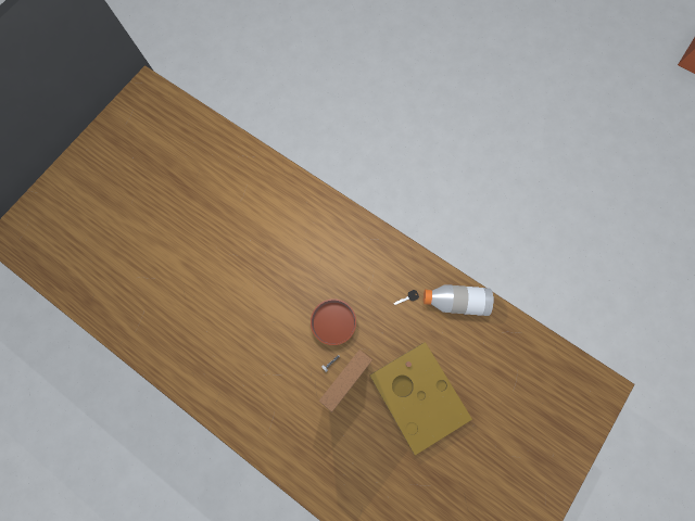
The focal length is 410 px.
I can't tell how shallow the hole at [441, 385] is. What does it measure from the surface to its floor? about 9 mm
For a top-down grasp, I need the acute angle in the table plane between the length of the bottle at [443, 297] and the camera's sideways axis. about 5 degrees
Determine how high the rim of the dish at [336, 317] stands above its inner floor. about 23 mm
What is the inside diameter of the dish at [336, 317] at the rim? about 87 mm
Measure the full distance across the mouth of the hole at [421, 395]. about 17 mm
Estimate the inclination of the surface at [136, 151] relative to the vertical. about 90 degrees
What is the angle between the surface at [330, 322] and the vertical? about 90 degrees
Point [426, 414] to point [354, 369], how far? about 228 mm
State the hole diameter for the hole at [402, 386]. about 41 mm
